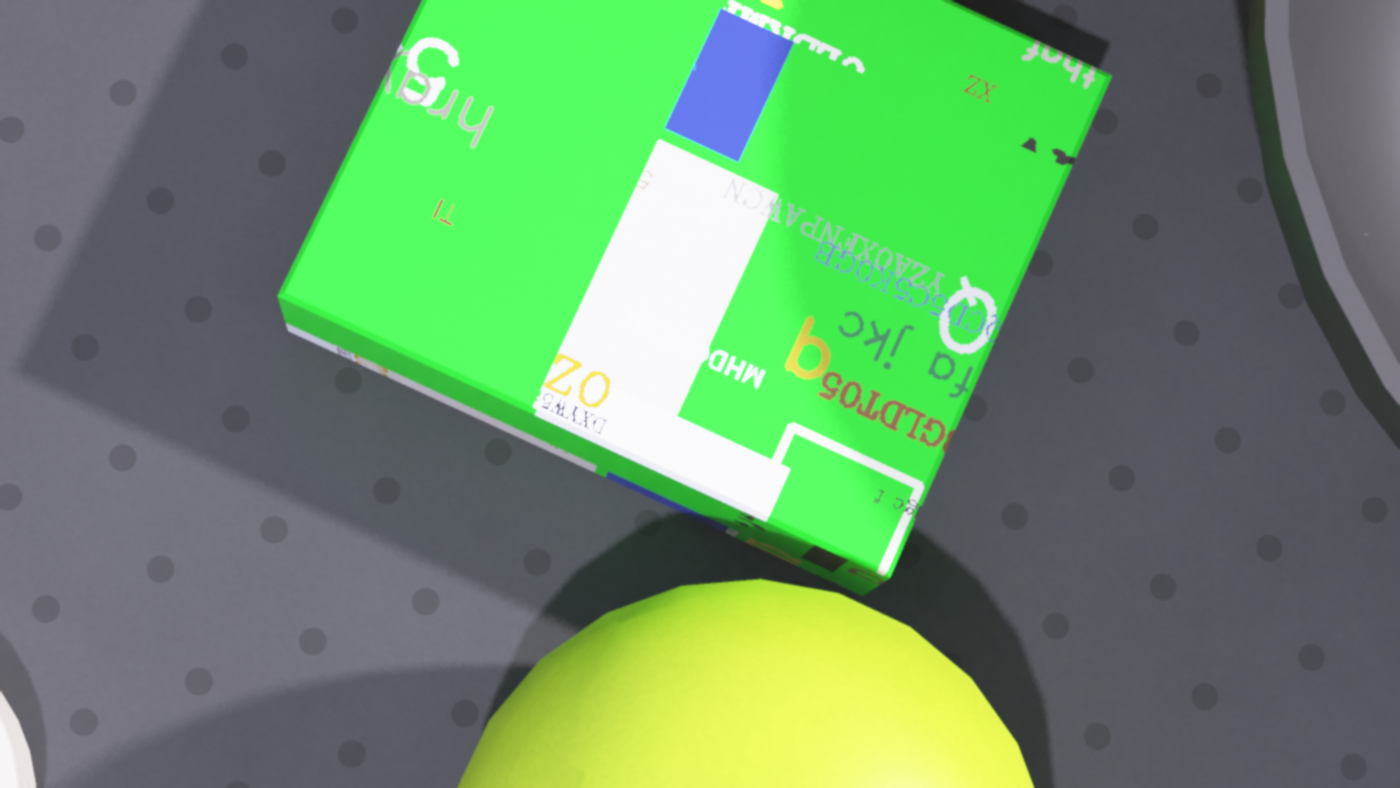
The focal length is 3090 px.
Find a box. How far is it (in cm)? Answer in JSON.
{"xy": [703, 243], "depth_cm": 42.7}
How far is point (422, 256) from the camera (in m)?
0.423
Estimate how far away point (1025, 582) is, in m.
0.453
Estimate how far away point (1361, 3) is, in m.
0.451
